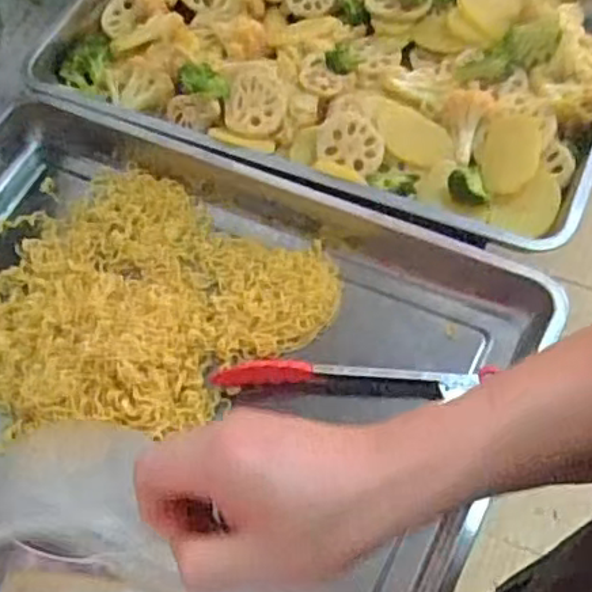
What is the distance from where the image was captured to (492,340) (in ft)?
2.18

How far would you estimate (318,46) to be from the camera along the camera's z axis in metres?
0.81

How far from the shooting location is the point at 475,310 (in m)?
0.67

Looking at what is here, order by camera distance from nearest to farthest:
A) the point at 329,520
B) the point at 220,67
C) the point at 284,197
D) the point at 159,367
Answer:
1. the point at 329,520
2. the point at 159,367
3. the point at 284,197
4. the point at 220,67

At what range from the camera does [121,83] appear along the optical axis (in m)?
0.80

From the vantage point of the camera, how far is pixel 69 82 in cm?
81.0

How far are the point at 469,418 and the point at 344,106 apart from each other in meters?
0.48

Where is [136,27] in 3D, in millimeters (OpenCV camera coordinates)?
(-166, -273, 835)

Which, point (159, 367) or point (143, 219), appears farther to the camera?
point (143, 219)

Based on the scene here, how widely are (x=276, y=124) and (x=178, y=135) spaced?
92mm

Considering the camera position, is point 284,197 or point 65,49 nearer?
point 284,197

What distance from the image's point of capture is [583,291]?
1467 mm

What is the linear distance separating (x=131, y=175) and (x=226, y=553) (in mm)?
519

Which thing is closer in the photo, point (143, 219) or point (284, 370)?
point (284, 370)

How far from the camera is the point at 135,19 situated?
849 mm

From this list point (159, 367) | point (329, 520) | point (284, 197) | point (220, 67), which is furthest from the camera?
point (220, 67)

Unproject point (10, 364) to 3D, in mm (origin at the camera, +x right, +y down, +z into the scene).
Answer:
(-241, 58, 641)

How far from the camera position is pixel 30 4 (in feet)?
2.92

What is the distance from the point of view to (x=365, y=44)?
2.672 feet

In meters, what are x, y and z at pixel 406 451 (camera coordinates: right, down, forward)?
(0.046, 0.066, 0.323)

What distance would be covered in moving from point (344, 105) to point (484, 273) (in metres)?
0.22

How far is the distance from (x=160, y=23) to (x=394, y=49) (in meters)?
0.23

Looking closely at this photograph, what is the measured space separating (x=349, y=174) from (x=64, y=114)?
273 millimetres
